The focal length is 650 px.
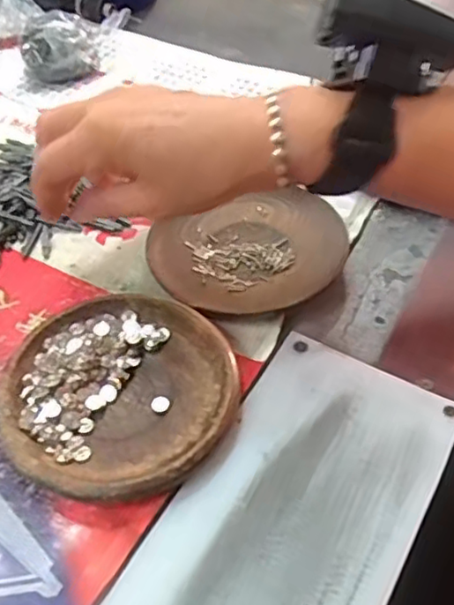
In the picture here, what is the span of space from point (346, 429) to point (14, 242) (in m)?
0.24

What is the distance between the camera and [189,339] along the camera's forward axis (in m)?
0.34

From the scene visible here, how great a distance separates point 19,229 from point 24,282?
0.05 m

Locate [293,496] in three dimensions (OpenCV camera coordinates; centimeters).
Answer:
(2.9, 8.3, 28.4)

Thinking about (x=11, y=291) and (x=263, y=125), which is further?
(x=11, y=291)

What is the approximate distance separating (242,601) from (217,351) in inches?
4.55

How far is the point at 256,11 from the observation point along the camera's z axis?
64.1 centimetres

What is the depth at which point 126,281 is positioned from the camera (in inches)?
14.94

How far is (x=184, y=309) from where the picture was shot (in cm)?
34.5

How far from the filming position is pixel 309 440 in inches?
11.91

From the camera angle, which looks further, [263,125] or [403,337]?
[403,337]

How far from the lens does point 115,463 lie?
29.1cm

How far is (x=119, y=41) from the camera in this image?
1.945 feet

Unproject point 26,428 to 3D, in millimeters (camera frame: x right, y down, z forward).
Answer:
(-93, 58, 303)

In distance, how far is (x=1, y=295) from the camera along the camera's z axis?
377mm

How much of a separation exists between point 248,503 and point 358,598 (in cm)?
5.6

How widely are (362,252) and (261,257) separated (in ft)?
0.21

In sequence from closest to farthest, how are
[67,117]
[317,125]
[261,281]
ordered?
[317,125] → [67,117] → [261,281]

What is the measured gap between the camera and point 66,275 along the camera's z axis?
387 mm

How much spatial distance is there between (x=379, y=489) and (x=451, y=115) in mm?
170

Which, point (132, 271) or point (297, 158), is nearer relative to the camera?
point (297, 158)

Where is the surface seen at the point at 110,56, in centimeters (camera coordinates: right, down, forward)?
(-10.7, -22.5, 57.9)

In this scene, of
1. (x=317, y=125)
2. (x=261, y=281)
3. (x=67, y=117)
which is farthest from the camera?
(x=261, y=281)
